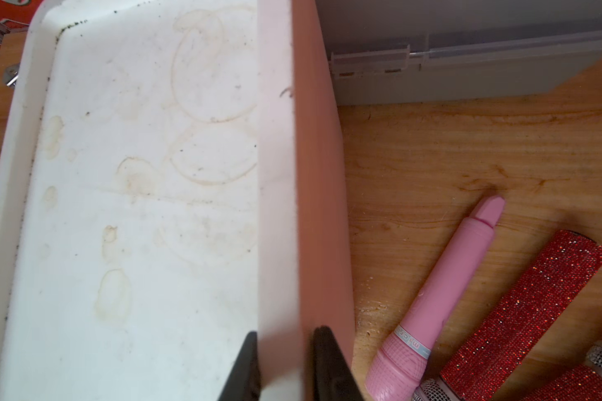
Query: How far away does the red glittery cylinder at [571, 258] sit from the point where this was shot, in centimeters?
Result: 25.9cm
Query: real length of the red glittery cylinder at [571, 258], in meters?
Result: 0.183m
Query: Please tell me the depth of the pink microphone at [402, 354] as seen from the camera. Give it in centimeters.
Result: 27.9cm
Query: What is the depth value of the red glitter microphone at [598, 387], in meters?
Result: 0.239m
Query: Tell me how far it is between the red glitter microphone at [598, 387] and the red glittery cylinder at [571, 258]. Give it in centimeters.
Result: 10.1cm
